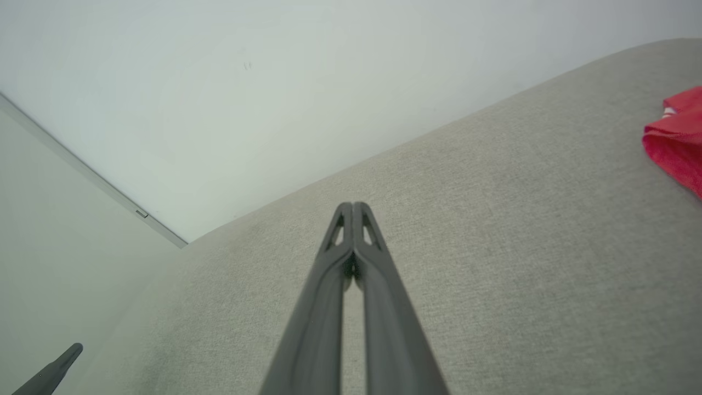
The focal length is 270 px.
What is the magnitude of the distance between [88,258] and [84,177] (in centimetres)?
25.4

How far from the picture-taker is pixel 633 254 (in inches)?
6.72

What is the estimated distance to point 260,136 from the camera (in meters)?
0.69

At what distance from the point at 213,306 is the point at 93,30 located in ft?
2.26

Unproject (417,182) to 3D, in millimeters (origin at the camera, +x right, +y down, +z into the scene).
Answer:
(86, -15, 346)

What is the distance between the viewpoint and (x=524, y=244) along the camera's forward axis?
21.4 centimetres

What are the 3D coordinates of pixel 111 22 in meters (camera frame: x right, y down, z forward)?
(-0.528, -0.380, 0.564)

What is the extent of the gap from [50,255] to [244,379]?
822mm

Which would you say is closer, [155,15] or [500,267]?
[500,267]

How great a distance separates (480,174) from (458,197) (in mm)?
39

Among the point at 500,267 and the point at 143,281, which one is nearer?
the point at 500,267

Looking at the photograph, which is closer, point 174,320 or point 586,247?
point 586,247

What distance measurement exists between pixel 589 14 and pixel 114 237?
131.2 cm

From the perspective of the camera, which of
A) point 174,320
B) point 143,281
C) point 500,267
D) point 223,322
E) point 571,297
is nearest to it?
point 571,297

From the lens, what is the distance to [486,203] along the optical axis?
10.35 inches

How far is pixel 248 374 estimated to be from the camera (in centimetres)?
26.6

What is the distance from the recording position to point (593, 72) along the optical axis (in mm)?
346

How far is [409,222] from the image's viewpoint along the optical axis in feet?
0.97

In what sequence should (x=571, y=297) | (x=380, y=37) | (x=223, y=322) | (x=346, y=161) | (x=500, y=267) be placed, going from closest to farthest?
(x=571, y=297)
(x=500, y=267)
(x=223, y=322)
(x=380, y=37)
(x=346, y=161)

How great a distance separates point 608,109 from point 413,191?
223 millimetres

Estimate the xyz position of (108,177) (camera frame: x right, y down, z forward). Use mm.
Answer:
(-792, -57, 856)

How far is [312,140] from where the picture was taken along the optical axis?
0.68m

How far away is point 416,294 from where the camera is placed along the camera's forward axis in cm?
23.0
